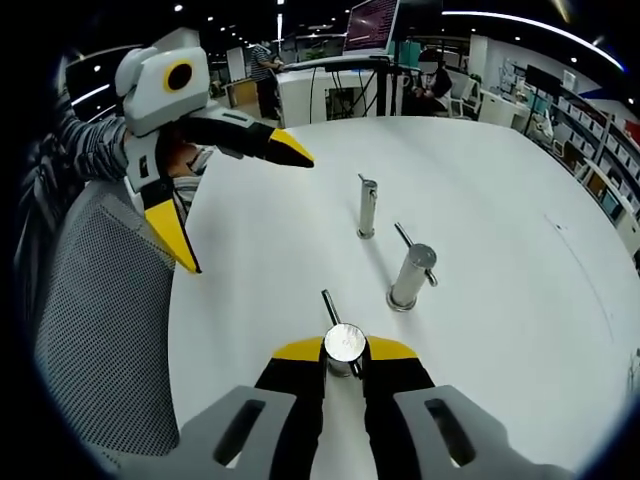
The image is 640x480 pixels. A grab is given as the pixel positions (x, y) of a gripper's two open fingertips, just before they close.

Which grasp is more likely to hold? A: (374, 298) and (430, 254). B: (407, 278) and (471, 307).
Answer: A

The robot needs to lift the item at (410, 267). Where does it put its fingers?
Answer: [[377, 269], [445, 297]]

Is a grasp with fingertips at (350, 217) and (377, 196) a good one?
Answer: Yes

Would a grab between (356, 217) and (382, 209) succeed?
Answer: Yes

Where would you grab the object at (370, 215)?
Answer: [[343, 223], [387, 197]]

